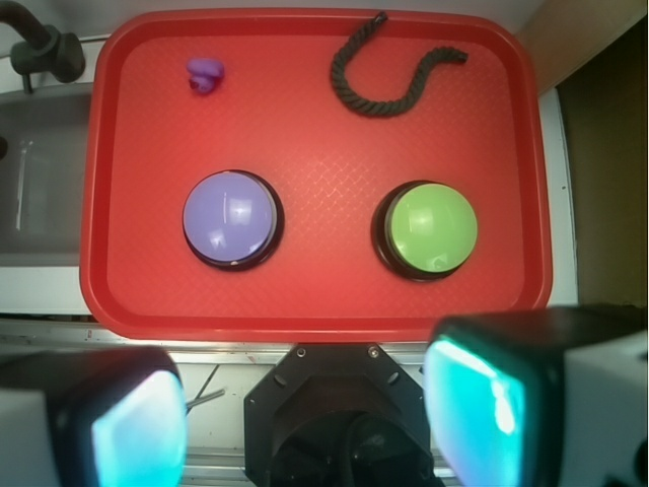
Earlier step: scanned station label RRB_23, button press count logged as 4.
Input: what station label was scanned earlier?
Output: The scanned station label was RRB_23.
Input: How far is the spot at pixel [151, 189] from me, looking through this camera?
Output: 29.6 centimetres
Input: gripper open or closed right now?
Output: open
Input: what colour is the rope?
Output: The rope is dark, close to black.
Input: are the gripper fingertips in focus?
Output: No, the fingertips at the bottom of the frame look blurry.
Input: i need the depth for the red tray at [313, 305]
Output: 29.0 centimetres
